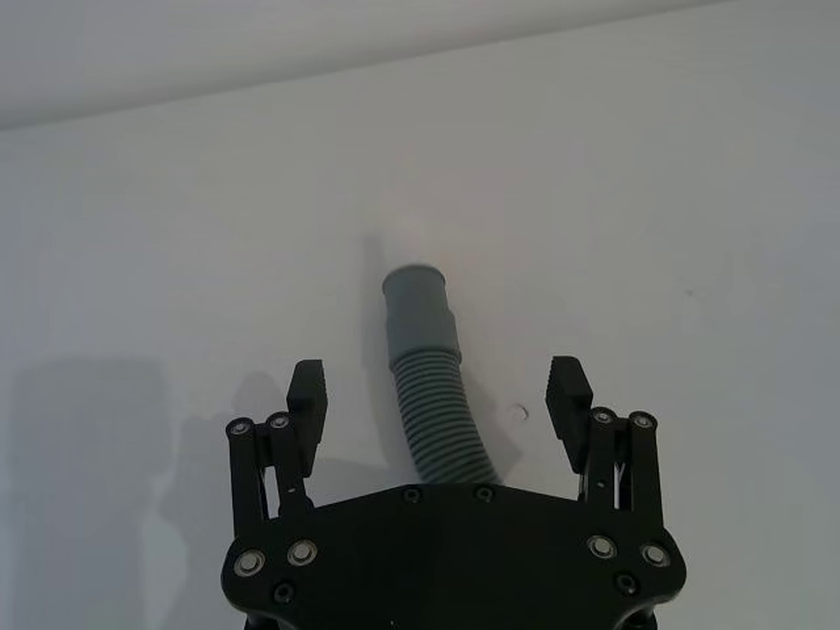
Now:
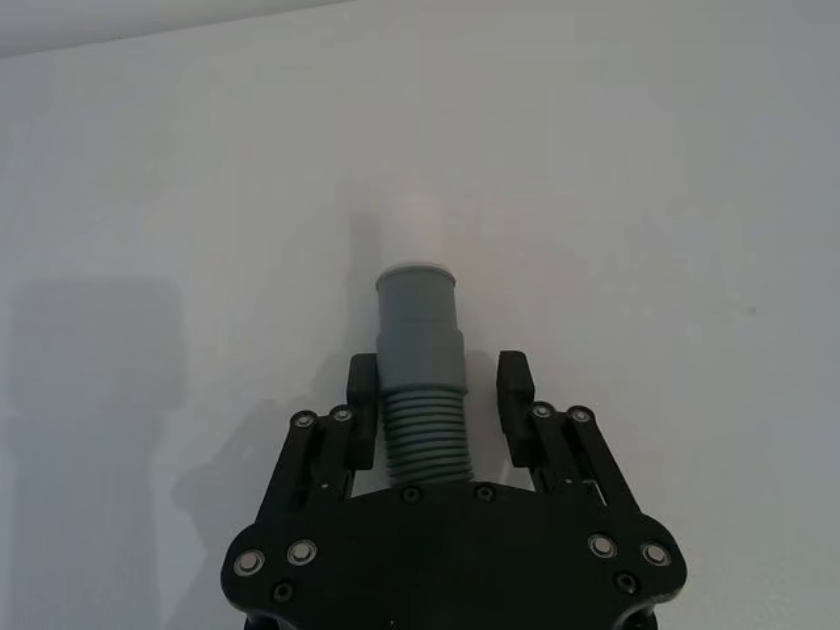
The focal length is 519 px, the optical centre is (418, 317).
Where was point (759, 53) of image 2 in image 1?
[676, 120]
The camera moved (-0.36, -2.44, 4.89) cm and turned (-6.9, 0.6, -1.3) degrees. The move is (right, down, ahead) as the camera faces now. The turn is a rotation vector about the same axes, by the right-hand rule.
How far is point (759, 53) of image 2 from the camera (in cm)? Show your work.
In image 1: (676, 120)
Lens distortion: small
With the camera's turn undone = (676, 120) rotated by (6.9, -0.6, 1.3) degrees = (688, 52)
Parallax in x = 688 − 759 = -71 px
Pixels from centre = 688 − 418 = 270 px
Depth = (focal length × move right − pixels from centre × move ahead) / parallax = (519 × (-0.36) − 270 × 4.89) / (-71) = (-186.84 − 1320.3) / (-71) = -1507.14 / (-71) = 21.2 cm
